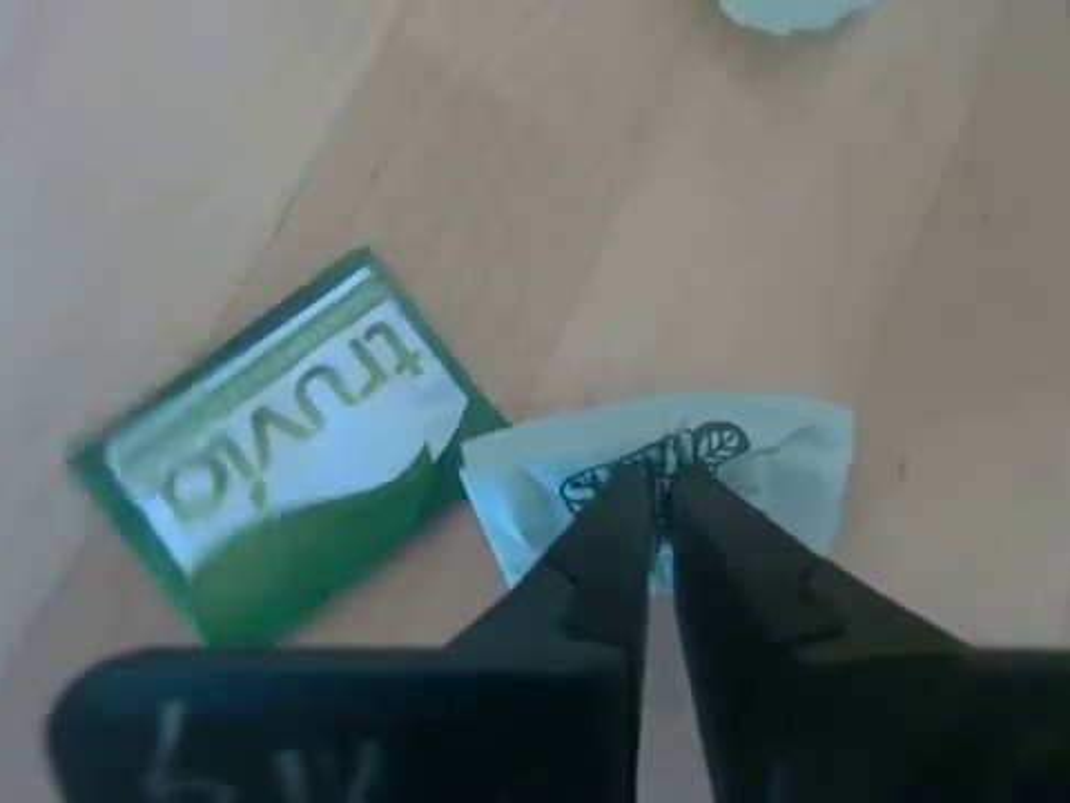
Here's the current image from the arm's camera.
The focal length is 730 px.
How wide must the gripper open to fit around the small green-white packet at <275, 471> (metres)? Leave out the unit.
0.052
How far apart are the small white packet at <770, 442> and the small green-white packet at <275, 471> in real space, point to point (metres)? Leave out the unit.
0.073
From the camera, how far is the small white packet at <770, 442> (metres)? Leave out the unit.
0.111
